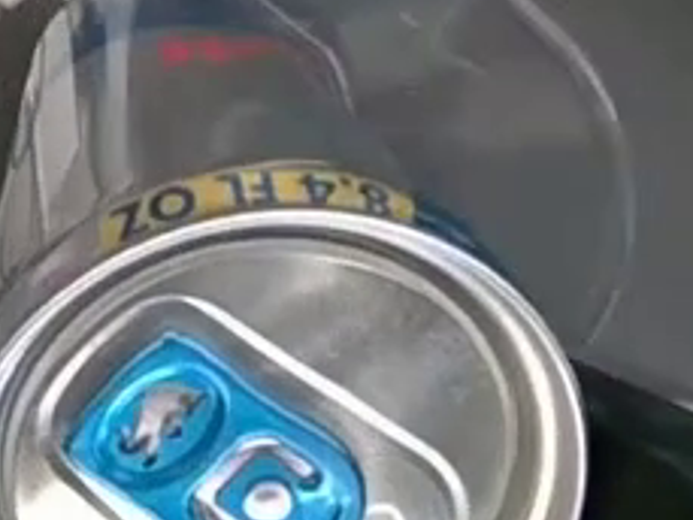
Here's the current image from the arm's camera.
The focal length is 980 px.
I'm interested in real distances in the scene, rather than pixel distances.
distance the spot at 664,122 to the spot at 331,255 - 18 cm
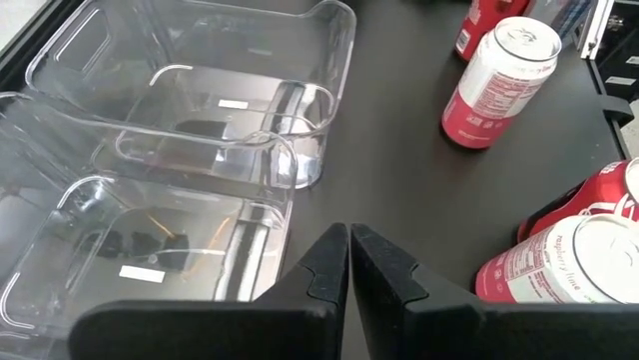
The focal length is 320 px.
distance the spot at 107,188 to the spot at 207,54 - 20 cm
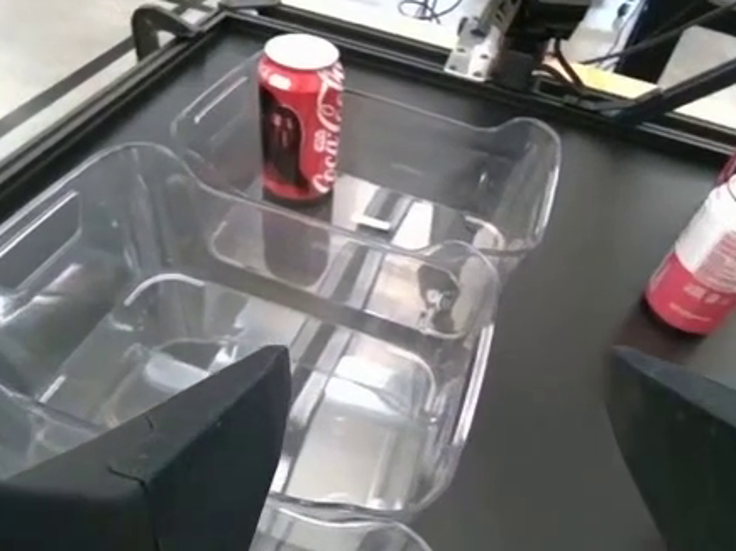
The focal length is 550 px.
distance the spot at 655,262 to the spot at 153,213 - 42 cm
